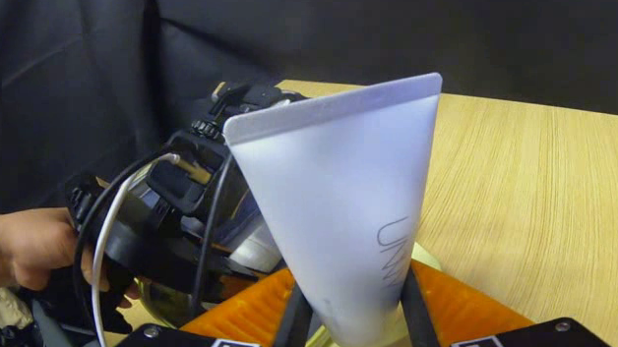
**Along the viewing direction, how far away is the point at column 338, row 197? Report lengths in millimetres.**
77

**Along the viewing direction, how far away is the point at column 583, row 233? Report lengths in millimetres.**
261

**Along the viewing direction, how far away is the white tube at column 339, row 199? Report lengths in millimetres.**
78

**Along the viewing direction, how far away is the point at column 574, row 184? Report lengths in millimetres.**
315

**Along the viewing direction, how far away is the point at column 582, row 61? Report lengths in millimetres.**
326

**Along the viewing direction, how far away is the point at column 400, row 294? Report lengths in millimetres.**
128

